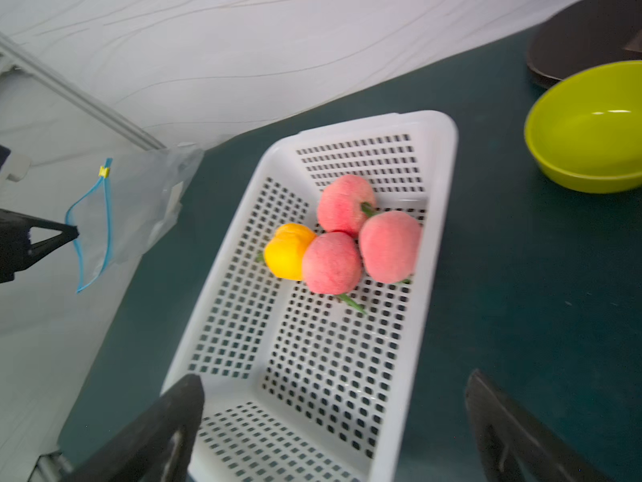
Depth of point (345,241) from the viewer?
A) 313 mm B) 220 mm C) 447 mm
A) 313 mm

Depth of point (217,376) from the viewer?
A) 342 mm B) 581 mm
A) 342 mm

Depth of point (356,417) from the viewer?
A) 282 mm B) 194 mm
A) 282 mm

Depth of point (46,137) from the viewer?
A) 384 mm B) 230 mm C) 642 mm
C) 642 mm

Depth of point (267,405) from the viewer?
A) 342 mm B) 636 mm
A) 342 mm

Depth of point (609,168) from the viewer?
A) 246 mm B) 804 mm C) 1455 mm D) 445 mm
A) 246 mm

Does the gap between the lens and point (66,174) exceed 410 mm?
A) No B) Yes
B) Yes

